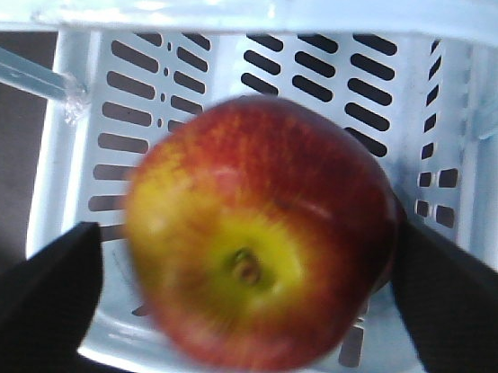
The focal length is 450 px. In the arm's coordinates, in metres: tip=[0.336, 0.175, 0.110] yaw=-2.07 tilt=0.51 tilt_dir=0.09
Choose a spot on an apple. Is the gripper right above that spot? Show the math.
Apple: pixel (262, 233)
Where the gripper would land: (249, 257)
Error right in the picture ~ 0.007 m
Error up in the picture ~ 0.008 m
Picture right, in the arm's axes = (cos(yaw), sin(yaw)) = (cos(-2.07), sin(-2.07)) = (-0.479, -0.878)
Picture up, in the arm's axes = (-sin(yaw), cos(yaw)) = (0.878, -0.479)
Move = error right * picture right + error up * picture up = 0.007 * (-0.479, -0.878) + 0.008 * (0.878, -0.479) = (0.004, -0.010) m
Goal = tip + move = (0.336, 0.175) + (0.004, -0.010) = (0.340, 0.165) m
Length of the move = sqrt(0.004**2 + (-0.010)**2) = 0.011 m
Lined up (within 0.02 m)? 0.011 < 0.02, so yes
